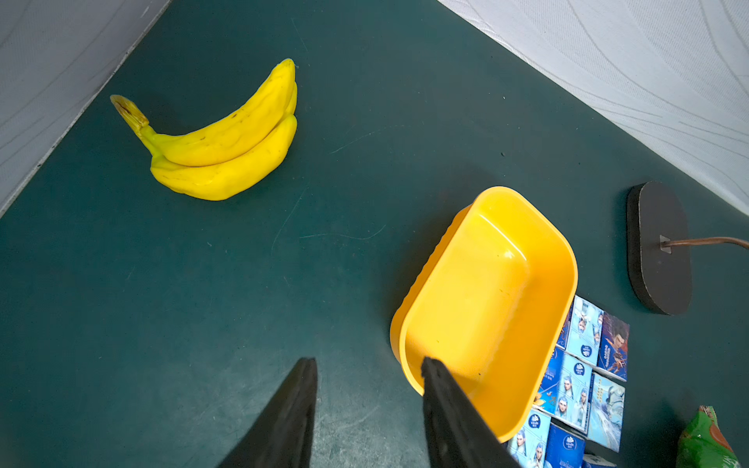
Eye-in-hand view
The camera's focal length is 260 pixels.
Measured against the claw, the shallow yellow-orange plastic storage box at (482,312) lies right.
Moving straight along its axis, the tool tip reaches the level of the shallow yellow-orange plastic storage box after 0.196 meters.
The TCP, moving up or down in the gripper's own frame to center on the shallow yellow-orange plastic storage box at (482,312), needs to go 0.158 meters down.
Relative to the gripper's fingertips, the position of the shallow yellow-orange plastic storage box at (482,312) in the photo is higher.
